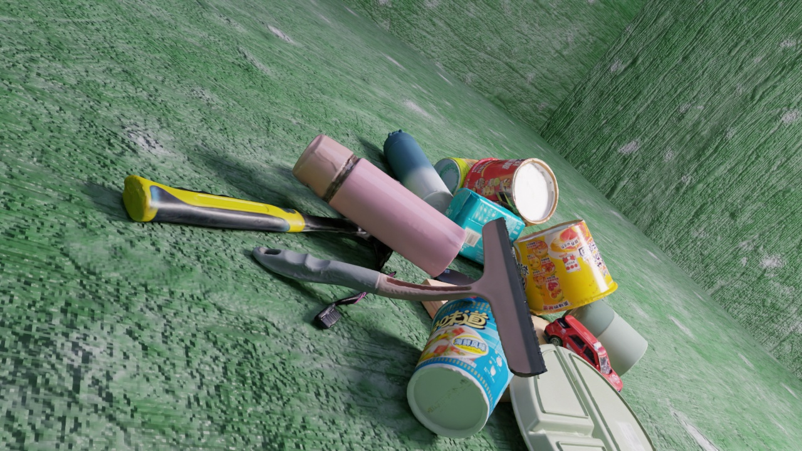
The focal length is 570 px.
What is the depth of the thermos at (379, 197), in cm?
64.8
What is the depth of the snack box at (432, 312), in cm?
65.1
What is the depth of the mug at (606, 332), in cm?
86.0
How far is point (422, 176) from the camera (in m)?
0.926
